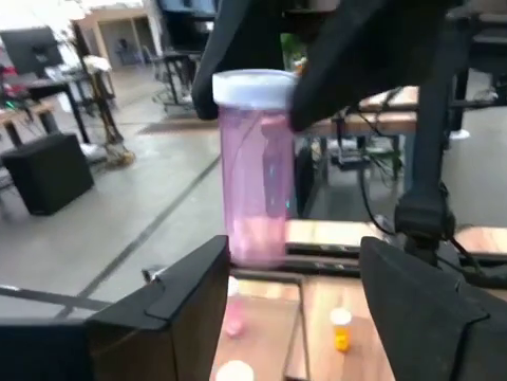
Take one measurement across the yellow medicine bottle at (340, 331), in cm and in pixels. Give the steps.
Real size ≈ 6.1 cm
Endpoints: (340, 308), (340, 350)
Size in the image = 350 - 308 = 42 px
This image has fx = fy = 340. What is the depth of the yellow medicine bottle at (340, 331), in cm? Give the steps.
Depth = focal length × real size / size in the image = 340 × 6.1 / 42 = 49.4 cm
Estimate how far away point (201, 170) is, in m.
3.271
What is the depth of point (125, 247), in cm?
228.2
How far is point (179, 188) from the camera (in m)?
2.978
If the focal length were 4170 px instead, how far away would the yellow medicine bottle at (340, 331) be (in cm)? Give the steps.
Depth = focal length × real size / size in the image = 4170 × 6.1 / 42 = 605.6 cm
